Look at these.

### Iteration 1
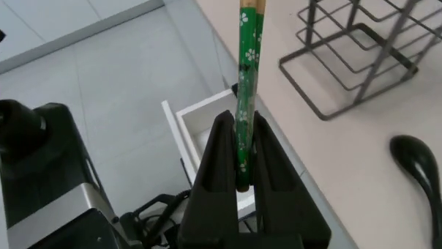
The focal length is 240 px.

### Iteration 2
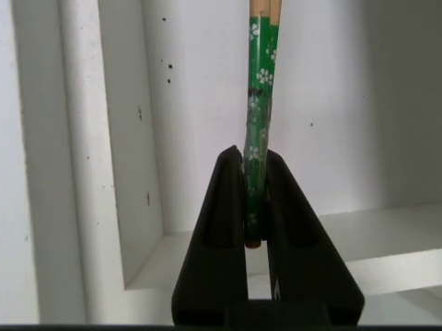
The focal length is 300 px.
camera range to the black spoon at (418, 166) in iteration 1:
0.255 meters
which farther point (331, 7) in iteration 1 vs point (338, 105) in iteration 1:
point (331, 7) in iteration 1
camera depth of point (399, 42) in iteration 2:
0.270 meters
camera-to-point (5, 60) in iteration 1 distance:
1.722 meters
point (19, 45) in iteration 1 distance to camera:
1.664 meters
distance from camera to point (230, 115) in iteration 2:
0.268 meters
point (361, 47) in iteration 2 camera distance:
0.271 meters
